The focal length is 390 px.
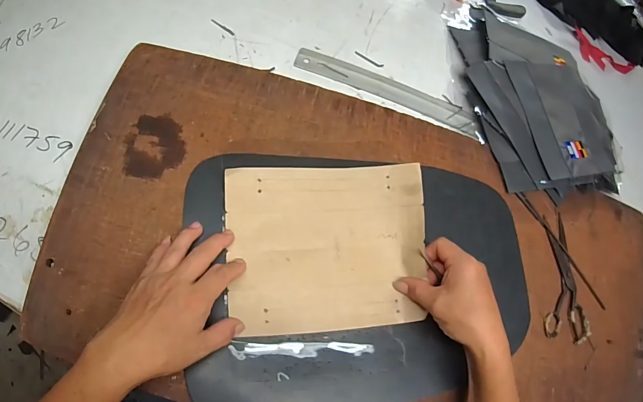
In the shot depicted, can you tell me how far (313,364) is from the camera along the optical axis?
0.371 metres

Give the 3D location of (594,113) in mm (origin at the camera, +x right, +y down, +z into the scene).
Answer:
(508, -162, 585)

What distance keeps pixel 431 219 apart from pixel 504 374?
0.208 m

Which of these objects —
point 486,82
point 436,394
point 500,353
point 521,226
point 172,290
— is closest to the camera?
point 172,290

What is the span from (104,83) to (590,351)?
2.592 ft

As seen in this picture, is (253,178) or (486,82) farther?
(486,82)

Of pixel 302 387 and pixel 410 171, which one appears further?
pixel 410 171

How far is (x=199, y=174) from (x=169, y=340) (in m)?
0.192

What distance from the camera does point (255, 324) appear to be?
1.225 feet

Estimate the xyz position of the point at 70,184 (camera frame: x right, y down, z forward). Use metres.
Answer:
(-0.274, -0.019, 0.368)

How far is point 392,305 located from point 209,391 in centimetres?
21.0

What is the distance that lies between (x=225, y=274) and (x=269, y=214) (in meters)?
0.089

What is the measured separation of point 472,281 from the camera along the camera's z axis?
35.9 cm

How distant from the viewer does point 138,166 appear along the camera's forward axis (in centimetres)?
39.7

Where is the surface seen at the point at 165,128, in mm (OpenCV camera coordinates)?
(-178, -84, 423)

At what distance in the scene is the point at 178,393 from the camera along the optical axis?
13.11 inches

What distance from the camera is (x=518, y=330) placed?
1.437 feet

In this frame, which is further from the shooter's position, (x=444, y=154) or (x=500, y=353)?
(x=444, y=154)

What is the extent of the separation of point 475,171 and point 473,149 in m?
0.035

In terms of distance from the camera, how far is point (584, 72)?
0.710 meters

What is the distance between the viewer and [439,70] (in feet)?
1.906

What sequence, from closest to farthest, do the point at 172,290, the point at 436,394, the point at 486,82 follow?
the point at 172,290
the point at 436,394
the point at 486,82

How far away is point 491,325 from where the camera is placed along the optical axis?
34.4 centimetres
